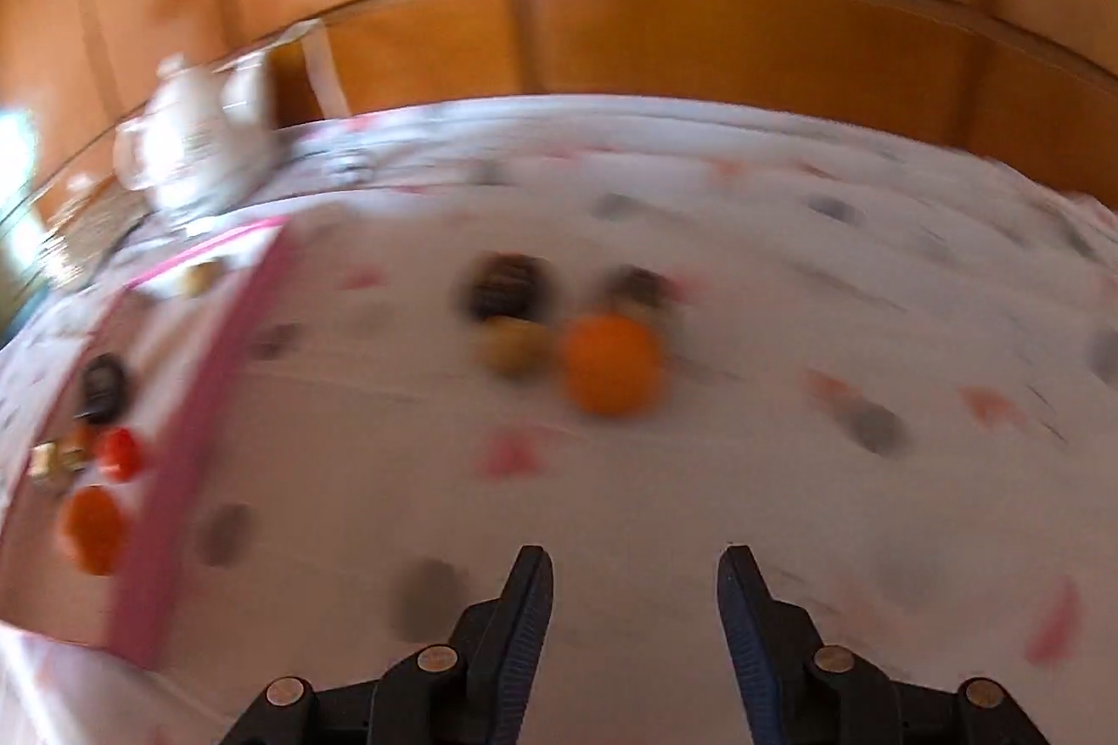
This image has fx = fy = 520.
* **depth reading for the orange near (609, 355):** 19.1 cm
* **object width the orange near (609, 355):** 3.8 cm
